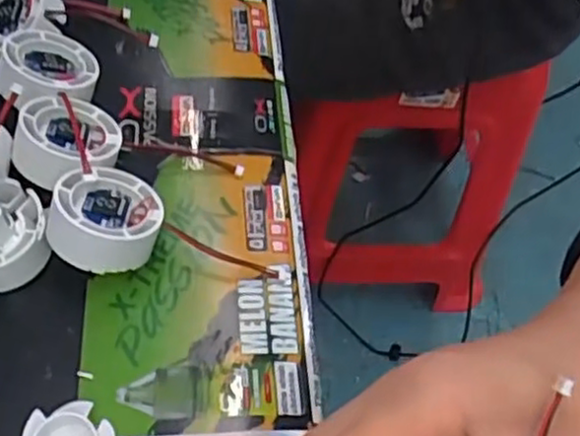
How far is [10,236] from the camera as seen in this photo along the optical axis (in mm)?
351

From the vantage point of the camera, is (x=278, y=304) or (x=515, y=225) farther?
(x=515, y=225)

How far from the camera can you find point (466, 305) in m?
1.177

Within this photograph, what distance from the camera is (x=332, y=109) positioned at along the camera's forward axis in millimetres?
814

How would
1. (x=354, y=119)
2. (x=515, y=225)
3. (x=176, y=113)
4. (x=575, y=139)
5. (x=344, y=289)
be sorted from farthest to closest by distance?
1. (x=575, y=139)
2. (x=515, y=225)
3. (x=344, y=289)
4. (x=354, y=119)
5. (x=176, y=113)

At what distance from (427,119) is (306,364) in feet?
1.981

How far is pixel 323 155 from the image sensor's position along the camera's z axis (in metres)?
0.886

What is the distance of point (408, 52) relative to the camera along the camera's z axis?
0.758 m

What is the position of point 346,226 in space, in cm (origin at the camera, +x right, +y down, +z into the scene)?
(10.4, 1.6, 135.5)

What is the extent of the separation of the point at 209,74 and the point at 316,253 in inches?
24.73

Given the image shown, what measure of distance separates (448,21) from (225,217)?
44.1 cm

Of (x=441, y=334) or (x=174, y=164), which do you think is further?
(x=441, y=334)

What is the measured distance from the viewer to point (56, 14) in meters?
0.422

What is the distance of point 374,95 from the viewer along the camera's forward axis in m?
0.813

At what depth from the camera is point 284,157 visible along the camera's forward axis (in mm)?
414

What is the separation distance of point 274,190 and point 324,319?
2.492 ft

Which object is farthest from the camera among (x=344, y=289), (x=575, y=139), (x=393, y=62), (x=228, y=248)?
(x=575, y=139)

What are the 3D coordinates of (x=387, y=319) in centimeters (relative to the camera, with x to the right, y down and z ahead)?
(15.6, 16.2, 116.3)

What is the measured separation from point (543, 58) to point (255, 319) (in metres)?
0.590

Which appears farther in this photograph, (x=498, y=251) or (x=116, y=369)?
(x=498, y=251)

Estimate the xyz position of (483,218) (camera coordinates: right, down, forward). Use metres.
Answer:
(0.274, 0.001, 1.042)

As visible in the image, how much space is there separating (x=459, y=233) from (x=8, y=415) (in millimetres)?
840

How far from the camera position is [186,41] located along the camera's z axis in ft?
1.496
